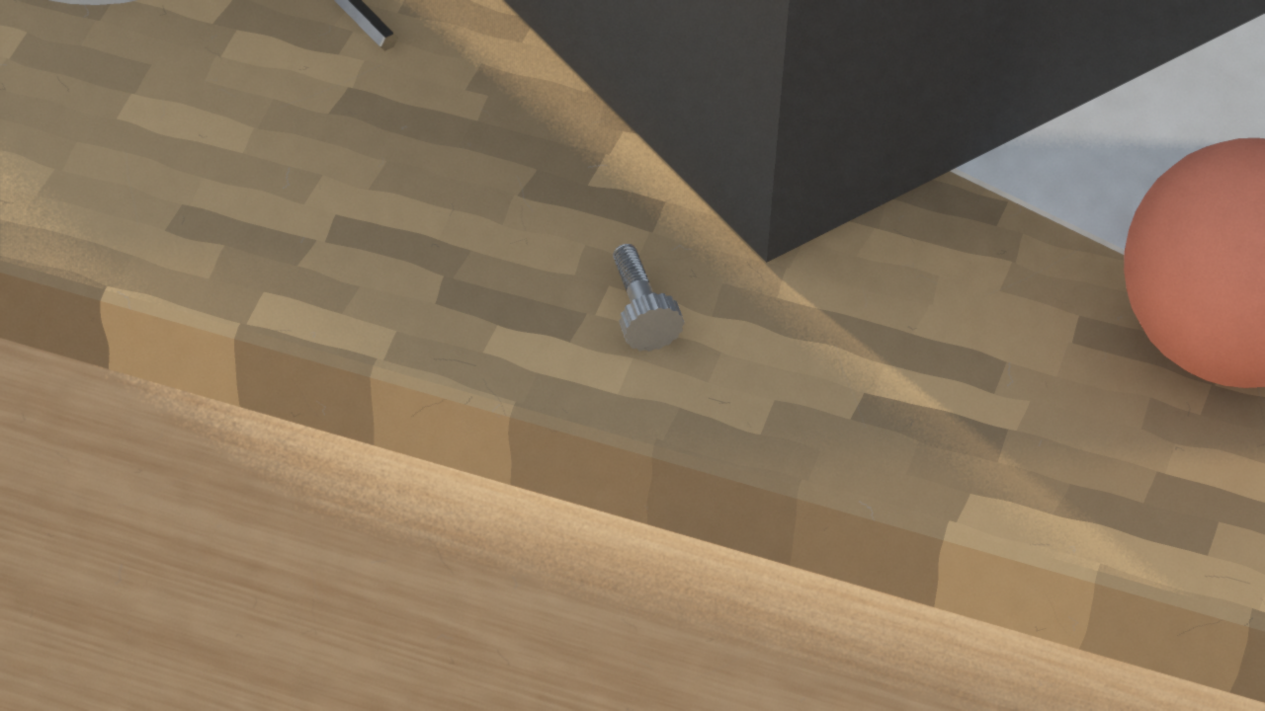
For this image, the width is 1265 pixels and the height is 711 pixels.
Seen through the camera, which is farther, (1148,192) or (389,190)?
(389,190)

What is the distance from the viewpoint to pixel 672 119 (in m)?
0.757

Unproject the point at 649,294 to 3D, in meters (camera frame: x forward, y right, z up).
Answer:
(0.723, 0.004, 0.014)

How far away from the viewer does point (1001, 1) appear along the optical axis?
0.736m

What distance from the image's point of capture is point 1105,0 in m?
0.763

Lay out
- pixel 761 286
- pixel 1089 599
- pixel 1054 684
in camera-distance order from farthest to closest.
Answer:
1. pixel 1054 684
2. pixel 761 286
3. pixel 1089 599

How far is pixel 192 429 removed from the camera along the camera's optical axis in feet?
5.083

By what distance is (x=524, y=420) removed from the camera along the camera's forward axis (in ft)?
2.351

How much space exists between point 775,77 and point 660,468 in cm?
9.2

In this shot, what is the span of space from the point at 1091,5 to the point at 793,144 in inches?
3.59

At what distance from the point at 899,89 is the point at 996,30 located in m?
0.029

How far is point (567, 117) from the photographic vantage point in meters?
0.782

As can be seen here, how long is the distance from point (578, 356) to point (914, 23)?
0.109m

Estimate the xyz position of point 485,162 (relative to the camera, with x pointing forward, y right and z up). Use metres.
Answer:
(0.770, -0.036, 0.047)

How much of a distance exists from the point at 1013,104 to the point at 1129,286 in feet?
0.251

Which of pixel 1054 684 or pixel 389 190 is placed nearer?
pixel 389 190

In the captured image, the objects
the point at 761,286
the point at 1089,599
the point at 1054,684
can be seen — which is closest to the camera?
the point at 1089,599

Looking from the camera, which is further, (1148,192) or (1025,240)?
(1025,240)

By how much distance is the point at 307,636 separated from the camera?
1.466 metres

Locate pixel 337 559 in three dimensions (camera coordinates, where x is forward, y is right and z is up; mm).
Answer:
(1497, -141, -97)

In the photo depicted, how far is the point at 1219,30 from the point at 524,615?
73.2cm

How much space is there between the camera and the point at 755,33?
2.313ft

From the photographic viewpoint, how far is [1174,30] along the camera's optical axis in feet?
2.596
